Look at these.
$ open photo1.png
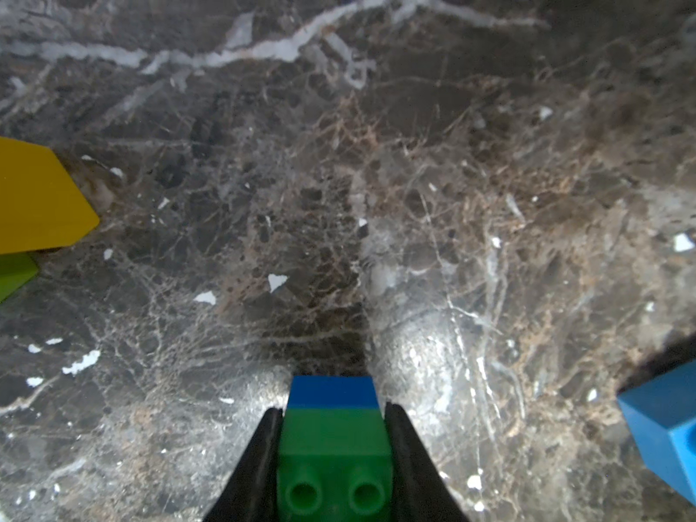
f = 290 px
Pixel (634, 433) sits 12.4 centimeters from the camera.
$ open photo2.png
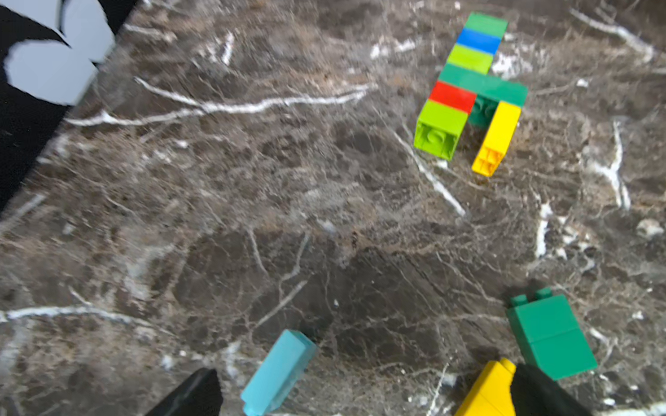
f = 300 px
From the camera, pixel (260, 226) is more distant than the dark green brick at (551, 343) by 7.5 centimeters.
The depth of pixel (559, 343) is 15.9 centimeters.
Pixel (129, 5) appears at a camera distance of 42.4 centimeters.
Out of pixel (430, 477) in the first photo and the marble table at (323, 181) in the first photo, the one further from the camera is the marble table at (323, 181) in the first photo.
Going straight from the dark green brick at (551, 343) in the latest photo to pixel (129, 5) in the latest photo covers 57.1 centimeters.
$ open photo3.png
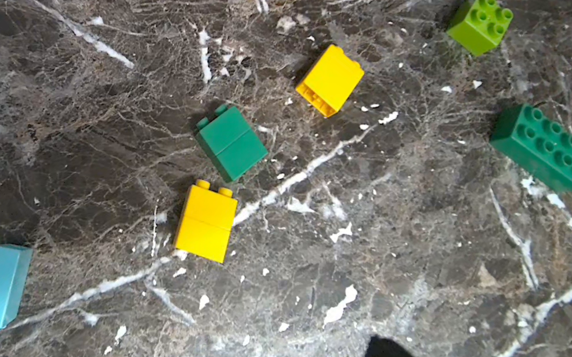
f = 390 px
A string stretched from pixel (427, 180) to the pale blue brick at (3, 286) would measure 29.4 centimeters.
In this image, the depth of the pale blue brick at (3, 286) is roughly 18.2 centimeters.
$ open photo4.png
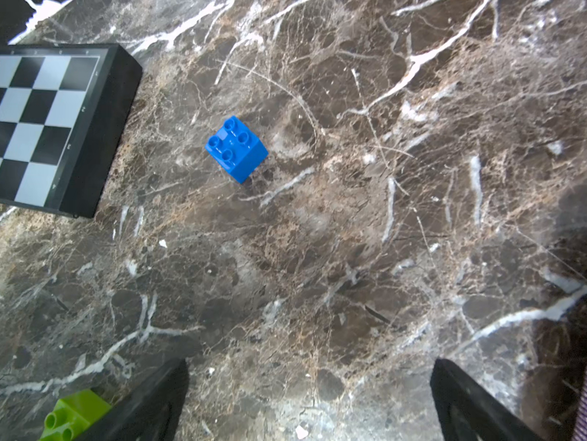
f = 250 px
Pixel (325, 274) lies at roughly 16.6 centimeters from the camera.
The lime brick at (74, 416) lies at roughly 16.7 centimeters from the camera.
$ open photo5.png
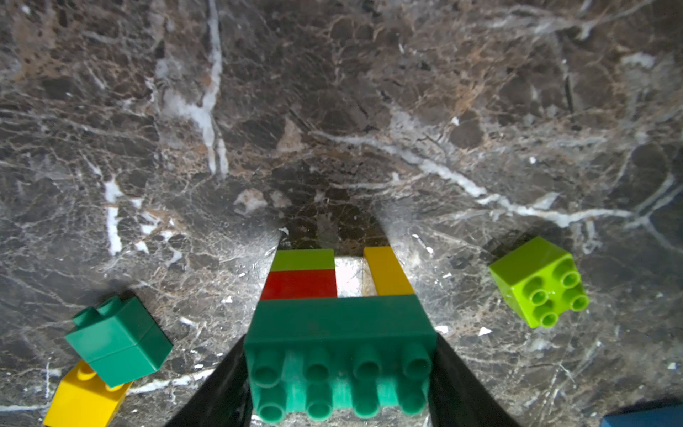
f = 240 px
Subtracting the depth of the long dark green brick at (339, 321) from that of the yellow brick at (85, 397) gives 5.4 centimeters.
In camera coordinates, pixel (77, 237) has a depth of 12.4 centimeters.
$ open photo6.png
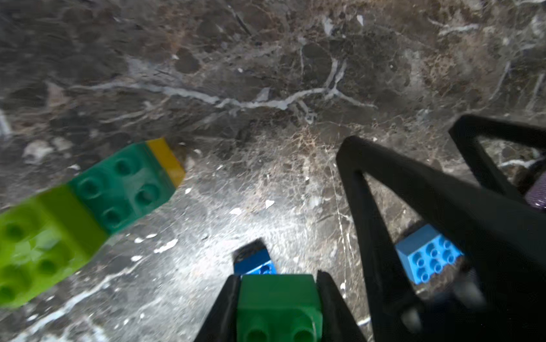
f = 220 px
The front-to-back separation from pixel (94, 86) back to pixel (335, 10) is 2.8 centimeters.
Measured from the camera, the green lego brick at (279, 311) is 7.2 centimeters away.
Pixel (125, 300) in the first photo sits 10.9 centimeters from the camera.
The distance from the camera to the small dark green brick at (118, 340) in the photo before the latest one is 12.6 centimeters.
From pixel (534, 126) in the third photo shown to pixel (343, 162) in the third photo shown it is 14.7 centimeters.
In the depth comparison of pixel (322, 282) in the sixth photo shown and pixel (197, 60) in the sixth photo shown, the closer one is pixel (322, 282) in the sixth photo shown.
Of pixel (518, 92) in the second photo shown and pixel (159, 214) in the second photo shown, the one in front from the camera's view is pixel (518, 92) in the second photo shown.
